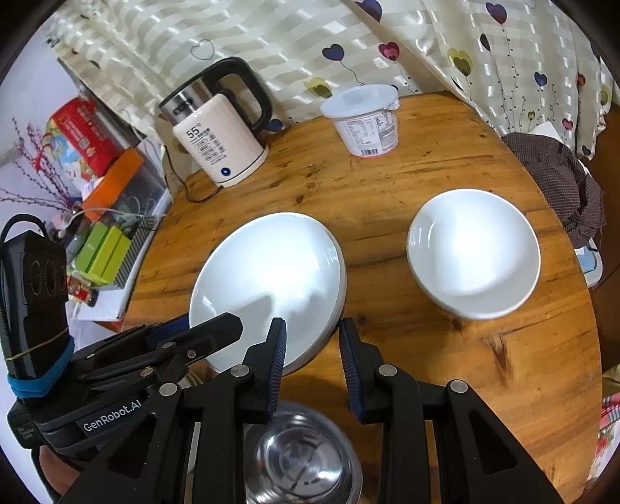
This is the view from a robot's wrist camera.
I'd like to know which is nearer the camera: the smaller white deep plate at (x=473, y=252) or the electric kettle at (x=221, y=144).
the smaller white deep plate
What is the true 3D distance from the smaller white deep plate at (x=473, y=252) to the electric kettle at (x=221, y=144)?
~43.5 centimetres
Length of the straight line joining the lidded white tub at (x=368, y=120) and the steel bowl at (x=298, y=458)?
~39.1 centimetres
